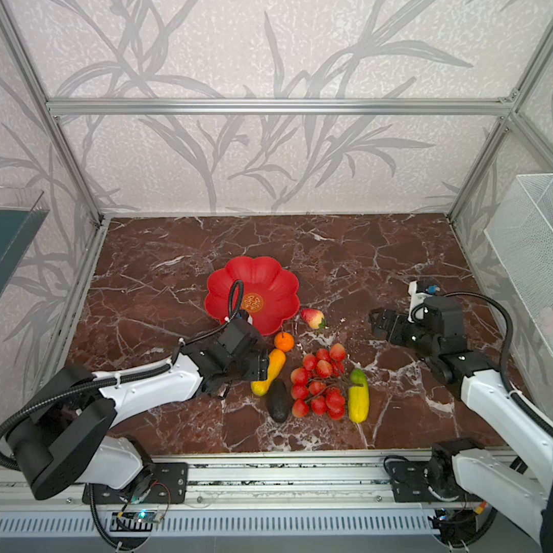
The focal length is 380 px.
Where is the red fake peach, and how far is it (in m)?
(315, 318), 0.949 m
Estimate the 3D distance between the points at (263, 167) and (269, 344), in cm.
52.7
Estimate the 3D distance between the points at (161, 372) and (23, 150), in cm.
69.2
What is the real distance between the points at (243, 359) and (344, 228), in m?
0.646
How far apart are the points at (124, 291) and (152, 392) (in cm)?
57.5
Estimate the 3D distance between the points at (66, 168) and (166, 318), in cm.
52.6
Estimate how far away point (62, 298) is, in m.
1.081
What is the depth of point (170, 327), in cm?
98.3
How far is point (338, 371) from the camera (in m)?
0.846
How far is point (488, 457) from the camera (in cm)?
62.1
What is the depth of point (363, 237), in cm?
119.1
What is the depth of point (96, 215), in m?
1.243
